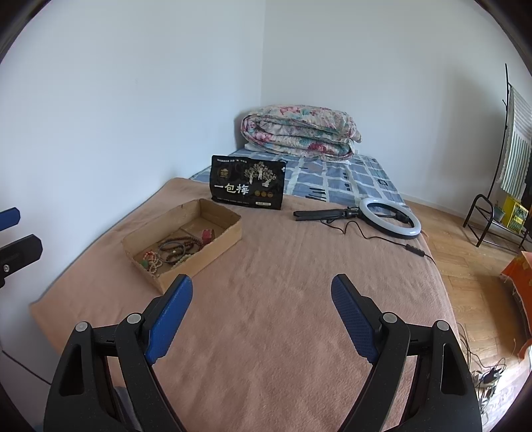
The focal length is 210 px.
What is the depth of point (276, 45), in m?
1.200
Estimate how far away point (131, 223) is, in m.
0.538
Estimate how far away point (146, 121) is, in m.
0.564
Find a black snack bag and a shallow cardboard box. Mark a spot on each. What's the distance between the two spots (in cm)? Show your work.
Black snack bag: at (248, 182), depth: about 61.9 cm
Shallow cardboard box: at (195, 216), depth: about 56.5 cm
Gap across the image: about 18.4 cm
Depth gap = 61.9 - 56.5 = 5.4 cm
Distance = sqrt(gap across the image^2 + depth gap^2) = sqrt(18.4^2 + 5.4^2) = 19.2 cm
